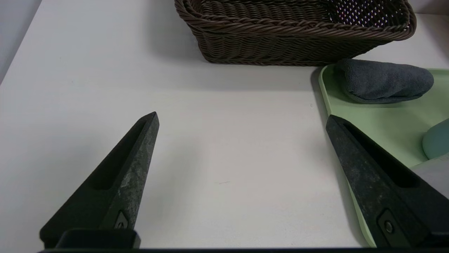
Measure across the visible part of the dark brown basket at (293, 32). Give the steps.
Physical span ≈ 26.9 cm
Edge pixels: (193, 32), (413, 32)
Span in pixels = 413 − 193 = 220 px
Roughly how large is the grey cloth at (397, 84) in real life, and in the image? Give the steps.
Physical span ≈ 12.5 cm
Edge pixels: (339, 79), (430, 88)
Span in pixels = √((430 − 339)² + (88 − 79)²) = 91 px
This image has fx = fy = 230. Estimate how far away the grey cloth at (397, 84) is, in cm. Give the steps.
Depth = focal length × physical span ÷ span in pixels = 230 × 12.5 ÷ 91 = 31.6 cm
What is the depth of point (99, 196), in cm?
7.2
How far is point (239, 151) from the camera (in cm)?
27.9
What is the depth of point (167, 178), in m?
0.254
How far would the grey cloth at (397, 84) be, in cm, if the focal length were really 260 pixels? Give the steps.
Depth = focal length × physical span ÷ span in pixels = 260 × 12.5 ÷ 91 = 35.7 cm
